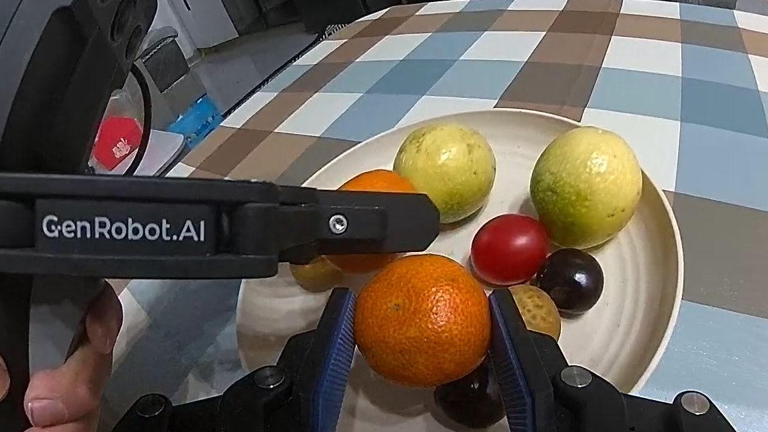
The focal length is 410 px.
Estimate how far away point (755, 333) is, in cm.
12.0
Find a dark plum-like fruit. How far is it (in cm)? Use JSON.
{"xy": [573, 279], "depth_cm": 14.3}
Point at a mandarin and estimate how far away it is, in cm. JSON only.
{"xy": [421, 318], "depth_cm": 10.4}
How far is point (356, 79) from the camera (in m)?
0.388
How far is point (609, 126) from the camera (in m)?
0.235
